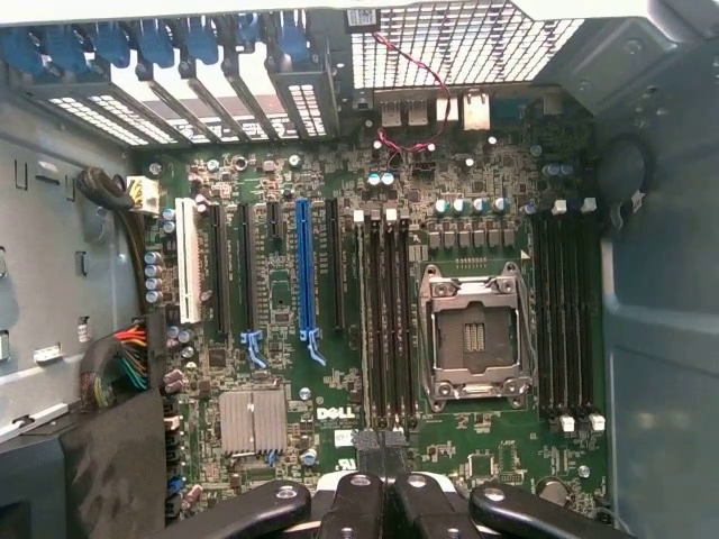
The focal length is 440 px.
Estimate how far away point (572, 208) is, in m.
0.304
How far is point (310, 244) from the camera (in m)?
0.311
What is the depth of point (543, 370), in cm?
31.2
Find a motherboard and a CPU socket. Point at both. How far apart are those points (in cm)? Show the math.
Motherboard: pixel (348, 286), depth ≈ 31.7 cm
CPU socket: pixel (475, 317), depth ≈ 31.2 cm
Gap across the image ≈ 9.2 cm
Depth gap = 31.7 − 31.2 = 0.5 cm
Total distance = √(gap across the image² + depth gap²) = √(9.2² + 0.5²) = 9.2 cm
